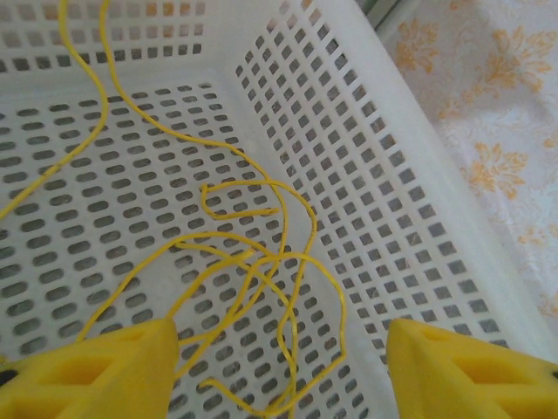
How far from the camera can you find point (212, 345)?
0.189 m

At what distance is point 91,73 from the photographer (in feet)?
0.671

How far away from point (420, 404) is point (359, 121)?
146 millimetres

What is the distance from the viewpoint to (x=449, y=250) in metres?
0.169

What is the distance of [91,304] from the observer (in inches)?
6.83

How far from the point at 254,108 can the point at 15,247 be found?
162 millimetres

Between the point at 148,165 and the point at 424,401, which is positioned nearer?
the point at 424,401

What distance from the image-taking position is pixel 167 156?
21.9cm

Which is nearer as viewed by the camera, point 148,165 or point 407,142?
point 407,142

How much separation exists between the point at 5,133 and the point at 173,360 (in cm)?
17.4

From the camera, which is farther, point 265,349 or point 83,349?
point 265,349

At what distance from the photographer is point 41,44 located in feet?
0.606

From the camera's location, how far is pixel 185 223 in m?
0.206

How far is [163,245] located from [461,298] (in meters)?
0.163

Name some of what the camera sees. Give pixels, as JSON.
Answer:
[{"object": "yellow cable", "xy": [245, 210]}]

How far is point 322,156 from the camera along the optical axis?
0.212m

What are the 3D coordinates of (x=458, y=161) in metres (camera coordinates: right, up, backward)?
(0.176, 0.046, -0.340)

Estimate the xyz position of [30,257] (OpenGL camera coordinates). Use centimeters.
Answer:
(-12.7, -2.5, -17.0)
